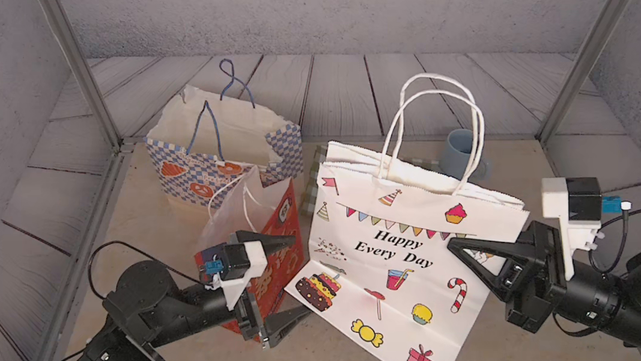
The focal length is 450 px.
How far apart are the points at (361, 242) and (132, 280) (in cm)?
25.0
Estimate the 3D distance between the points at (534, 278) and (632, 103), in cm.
70.9
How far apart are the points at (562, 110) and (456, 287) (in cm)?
88.0
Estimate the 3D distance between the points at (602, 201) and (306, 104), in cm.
86.1
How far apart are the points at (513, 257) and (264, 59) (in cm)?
80.0
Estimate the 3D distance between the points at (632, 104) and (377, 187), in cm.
79.4
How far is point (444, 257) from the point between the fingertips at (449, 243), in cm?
1.6
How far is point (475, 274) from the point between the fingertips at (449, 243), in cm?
4.1
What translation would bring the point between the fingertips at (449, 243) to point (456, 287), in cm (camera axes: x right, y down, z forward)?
1.5, 5.2, 2.2
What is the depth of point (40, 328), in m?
0.939
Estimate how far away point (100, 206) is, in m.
1.140
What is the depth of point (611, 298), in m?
0.422
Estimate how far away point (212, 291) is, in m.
0.544
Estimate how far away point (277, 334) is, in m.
0.554
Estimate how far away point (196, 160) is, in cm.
85.8
